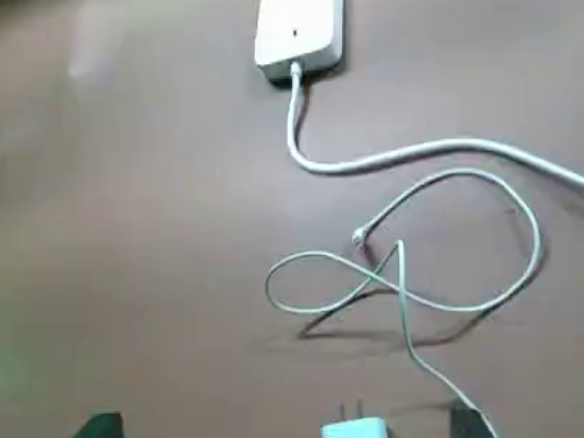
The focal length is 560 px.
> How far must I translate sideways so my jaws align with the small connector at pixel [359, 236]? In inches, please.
It comes to 1.5 in to the right.
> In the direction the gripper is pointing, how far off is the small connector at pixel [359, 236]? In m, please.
About 0.303 m.
